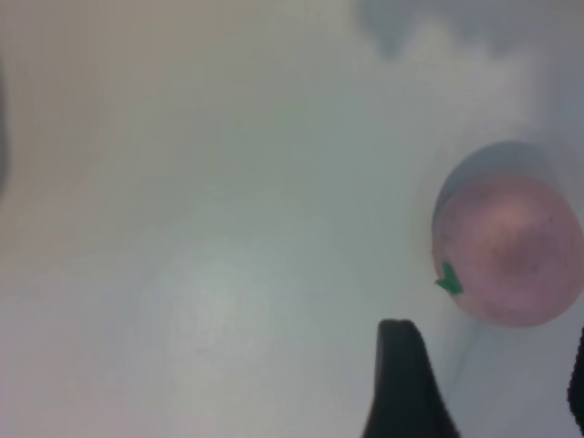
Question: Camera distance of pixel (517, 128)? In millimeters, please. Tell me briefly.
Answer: Along the camera's viewing axis, pixel (517, 128) is 244 mm out.

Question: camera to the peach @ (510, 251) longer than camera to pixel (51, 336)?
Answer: no

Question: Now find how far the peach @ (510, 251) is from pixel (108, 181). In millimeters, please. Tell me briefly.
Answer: distance from pixel (108, 181) to the peach @ (510, 251) is roughly 199 mm

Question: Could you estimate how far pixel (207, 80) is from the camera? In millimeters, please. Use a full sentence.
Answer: From where the picture was taken, pixel (207, 80) is about 241 mm away.

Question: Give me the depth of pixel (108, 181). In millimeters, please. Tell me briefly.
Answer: Along the camera's viewing axis, pixel (108, 181) is 247 mm out.

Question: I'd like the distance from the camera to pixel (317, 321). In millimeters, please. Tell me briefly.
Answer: The camera depth at pixel (317, 321) is 257 mm.

